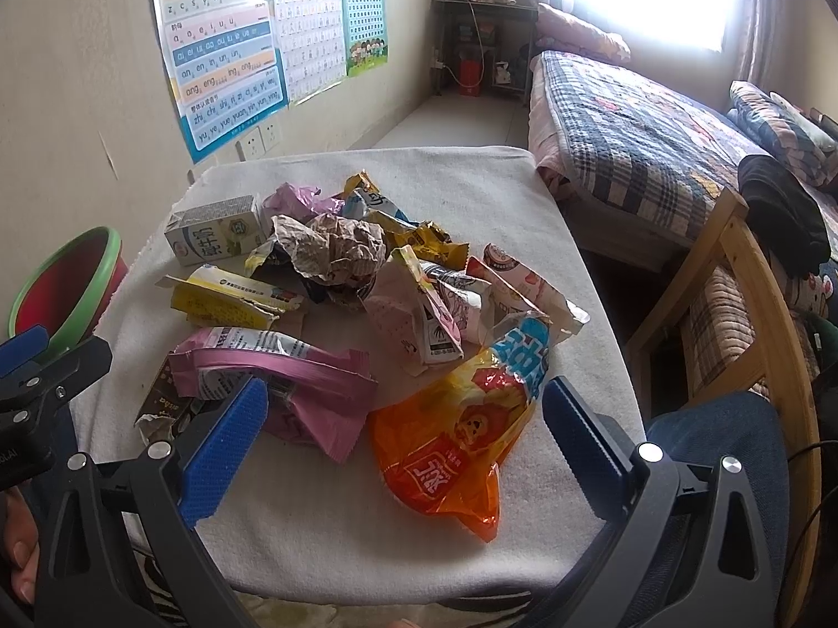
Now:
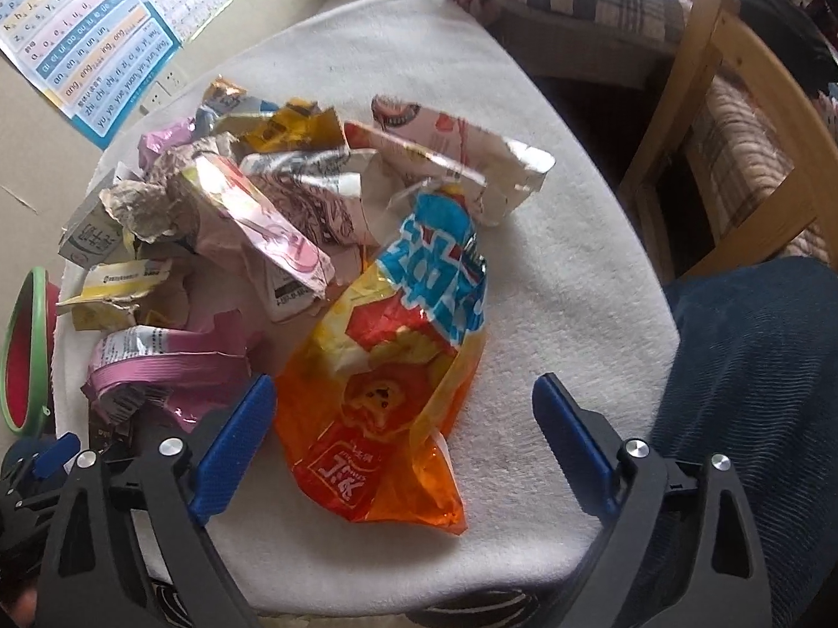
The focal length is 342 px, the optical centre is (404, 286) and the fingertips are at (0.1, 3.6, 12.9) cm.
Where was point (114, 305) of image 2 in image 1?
[256, 307]
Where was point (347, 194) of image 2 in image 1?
[473, 305]
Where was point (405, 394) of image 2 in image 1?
[489, 428]
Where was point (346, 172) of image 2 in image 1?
[469, 290]
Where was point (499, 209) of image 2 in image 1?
[551, 340]
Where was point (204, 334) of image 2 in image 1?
[341, 358]
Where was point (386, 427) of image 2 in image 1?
[474, 446]
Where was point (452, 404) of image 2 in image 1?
[507, 447]
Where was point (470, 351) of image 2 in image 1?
[530, 412]
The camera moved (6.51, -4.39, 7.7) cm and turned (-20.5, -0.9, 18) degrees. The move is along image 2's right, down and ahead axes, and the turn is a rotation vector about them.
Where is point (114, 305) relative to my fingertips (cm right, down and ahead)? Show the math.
Same point in image 1: (256, 307)
Lens distortion: too large to triangulate
Depth ≈ 14.5 cm
Right of the camera ≈ -16.9 cm
Down from the camera ≈ 1.1 cm
From the fingertips = (right, down, depth) − fingertips = (-16.9, 1.1, 14.5) − (0.1, 3.6, 12.9) = (-17.0, -2.5, 1.6) cm
If I closed now, would that point be between the fingertips? no
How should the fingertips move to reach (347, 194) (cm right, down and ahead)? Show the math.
Same point in image 1: (473, 305)
Lens distortion: small
Without the rotation = (473, 305) rotated by (20.5, 0.9, -18) degrees = (465, 156)
Shift in x = 465 − 347 = 118 px
Pixels from centre = 465 − 404 = 61 px
Depth = (focal length × move right − pixels from centre × move ahead) ÷ shift = (342 × 6.51 − 61 × 7.7) ÷ 118 = (2226.42 − 469.7) ÷ 118 = 1756.72 ÷ 118 = 14.9 cm
Right of the camera ≈ -2.6 cm
Down from the camera ≈ -4.2 cm
From the fingertips = (right, down, depth) − fingertips = (-2.6, -4.2, 14.9) − (0.1, 3.6, 12.9) = (-2.7, -7.8, 2.0) cm
If I closed now, would that point be between the fingertips? no
